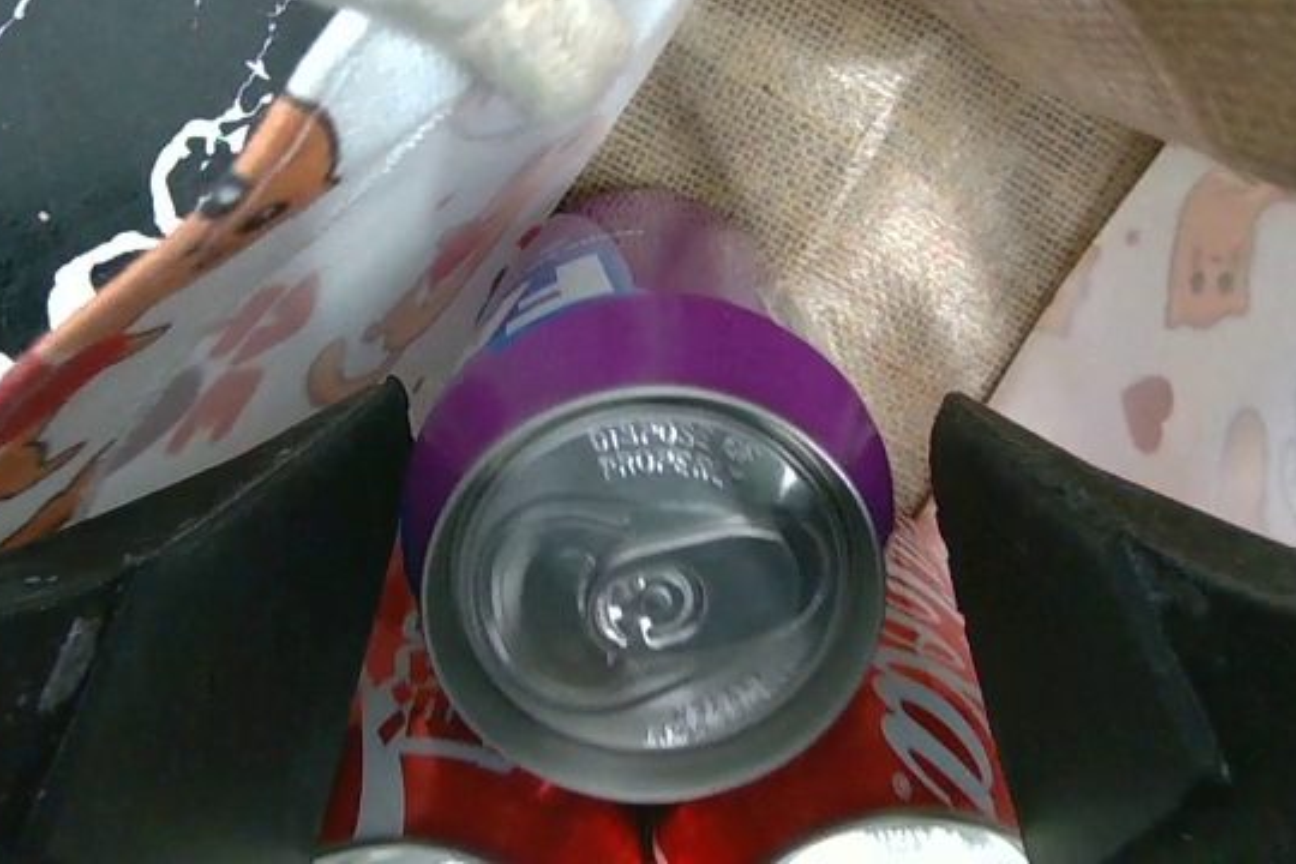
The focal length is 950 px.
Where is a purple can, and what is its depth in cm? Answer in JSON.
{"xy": [649, 526], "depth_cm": 10.4}
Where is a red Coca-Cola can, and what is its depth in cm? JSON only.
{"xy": [910, 745], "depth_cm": 12.5}
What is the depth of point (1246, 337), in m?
0.158
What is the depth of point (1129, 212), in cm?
20.0
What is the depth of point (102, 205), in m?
0.205
